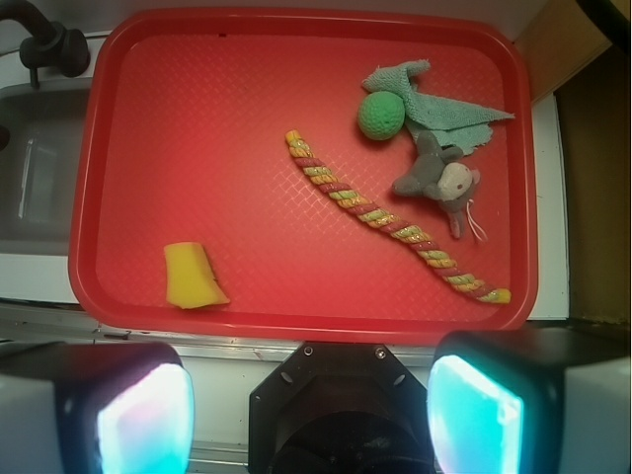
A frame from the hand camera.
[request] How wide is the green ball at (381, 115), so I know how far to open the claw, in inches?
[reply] About 1.5 in, judging by the image.
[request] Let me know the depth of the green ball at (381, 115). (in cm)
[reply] I'd say 26.1 cm.
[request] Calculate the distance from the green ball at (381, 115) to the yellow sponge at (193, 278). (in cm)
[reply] They're about 20.1 cm apart.
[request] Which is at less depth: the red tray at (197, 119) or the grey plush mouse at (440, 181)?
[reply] That would be the grey plush mouse.
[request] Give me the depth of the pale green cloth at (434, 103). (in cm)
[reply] The pale green cloth at (434, 103) sits about 28.9 cm away.
